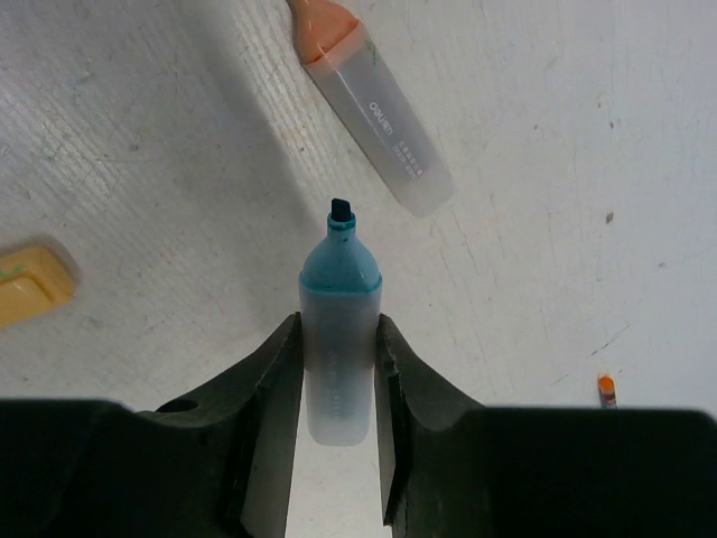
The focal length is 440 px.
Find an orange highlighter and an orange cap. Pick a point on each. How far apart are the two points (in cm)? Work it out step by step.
Orange highlighter: at (342, 61), depth ≈ 14.5 cm
Orange cap: at (325, 22), depth ≈ 13.9 cm
Difference across the image ≈ 1.1 cm
Depth difference = 14.5 − 13.9 = 0.6 cm
Straight-line distance = √(difference across the image² + depth difference²) = √(1.1² + 0.6²) = 1.3 cm
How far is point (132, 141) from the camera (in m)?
0.149
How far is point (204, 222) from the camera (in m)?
0.172
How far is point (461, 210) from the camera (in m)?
0.209
